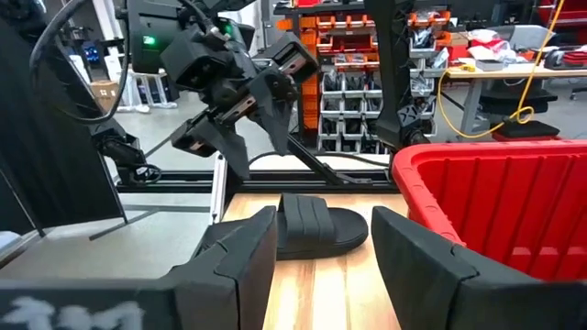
What's the z-distance of point column 465, row 14 from the camera in feet? A rough figure will do. Number only.
=> 12
Guess how far point column 470, row 99 is from the lens. Measure in feet. A rough figure will do. Number only.
=> 7
Less than 9 ft from the camera: is that where point column 323, row 75 is?
=> Yes
Camera distance of point column 11, row 94 in feet? A rough figure will do. Number only.
=> 5
the depth at point column 442, row 30 in feet? A rough figure will do. Number only.
=> 6
Point column 515, row 31 and point column 11, row 94: distance in feet? A rough figure will do. Number only.
=> 12
How far into the scene is point column 515, row 31, counting from the camera in feet? A rough figure will do. Number only.
=> 8
